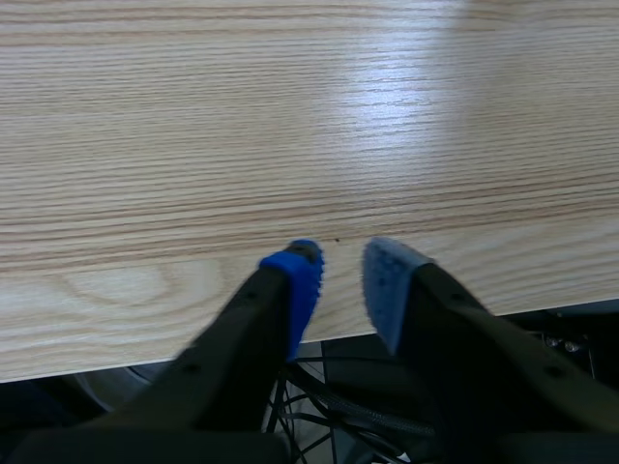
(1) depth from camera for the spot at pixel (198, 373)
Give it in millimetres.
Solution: 76 mm
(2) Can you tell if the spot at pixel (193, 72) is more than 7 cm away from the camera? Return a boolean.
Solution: true
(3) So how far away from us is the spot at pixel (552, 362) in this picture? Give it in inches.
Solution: 3.1 in
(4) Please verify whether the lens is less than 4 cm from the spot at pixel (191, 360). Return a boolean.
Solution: false
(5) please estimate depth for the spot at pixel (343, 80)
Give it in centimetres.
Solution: 15.2 cm
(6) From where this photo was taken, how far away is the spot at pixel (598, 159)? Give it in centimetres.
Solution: 16.2 cm
